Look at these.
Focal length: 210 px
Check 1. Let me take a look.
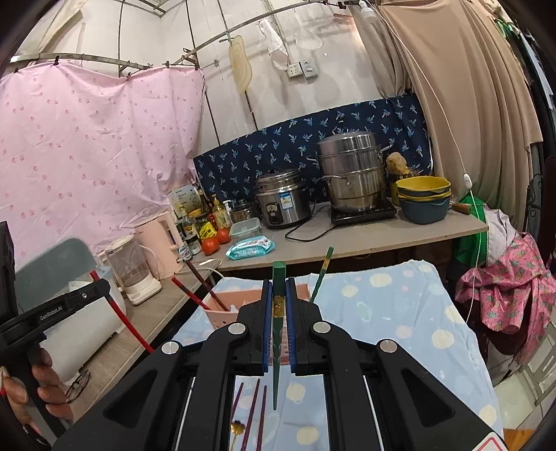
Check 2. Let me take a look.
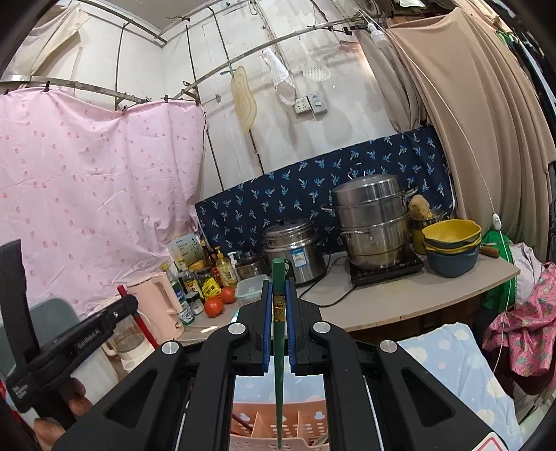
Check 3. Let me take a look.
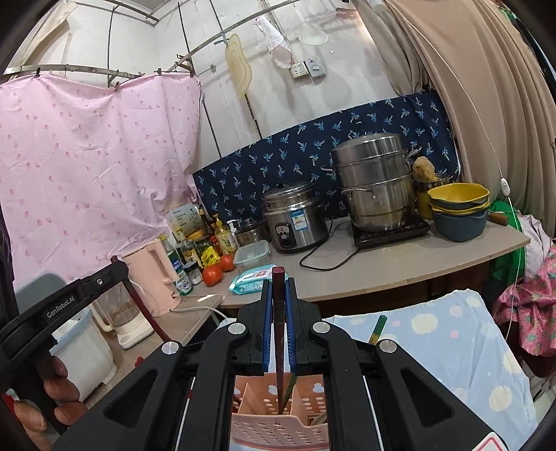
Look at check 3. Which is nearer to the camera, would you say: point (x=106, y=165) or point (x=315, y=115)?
I'd say point (x=106, y=165).
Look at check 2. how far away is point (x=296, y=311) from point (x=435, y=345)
That's roughly 51.2 cm.
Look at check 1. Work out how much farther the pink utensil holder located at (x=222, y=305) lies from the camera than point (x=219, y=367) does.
Around 34.3 cm deeper.
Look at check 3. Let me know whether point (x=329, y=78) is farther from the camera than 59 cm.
Yes
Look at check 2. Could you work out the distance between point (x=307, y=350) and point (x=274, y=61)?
It comes to 118.3 cm.
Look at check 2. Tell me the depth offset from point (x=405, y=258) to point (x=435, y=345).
Just about -35.2 cm.
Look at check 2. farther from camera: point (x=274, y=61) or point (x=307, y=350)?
That's point (x=274, y=61).
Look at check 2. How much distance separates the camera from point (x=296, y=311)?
About 8.9 cm.
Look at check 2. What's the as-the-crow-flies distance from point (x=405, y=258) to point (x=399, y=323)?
Estimated: 26.8 cm.
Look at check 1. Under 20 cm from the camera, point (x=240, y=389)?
No
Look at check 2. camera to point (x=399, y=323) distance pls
I'd say 54.5 cm.
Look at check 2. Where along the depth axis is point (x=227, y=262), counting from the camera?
About 110.5 cm.
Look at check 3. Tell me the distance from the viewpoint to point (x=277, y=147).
Maybe 102.4 cm.
